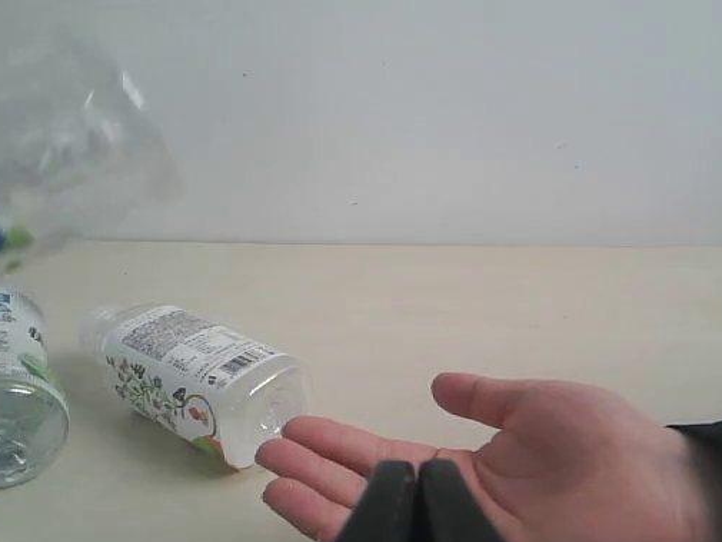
Q: How far apart sideways are the gripper tips and the green-labelled bottle at pixel x=0, y=402, and in what direction?
A: left: 221 mm
Q: How far apart sideways are the gripper tips and the floral-labelled bottle at pixel x=193, y=378, and in what direction?
A: left: 116 mm
Q: What depth does the camera see the green-labelled bottle at pixel x=0, y=402 at?
A: 385 mm
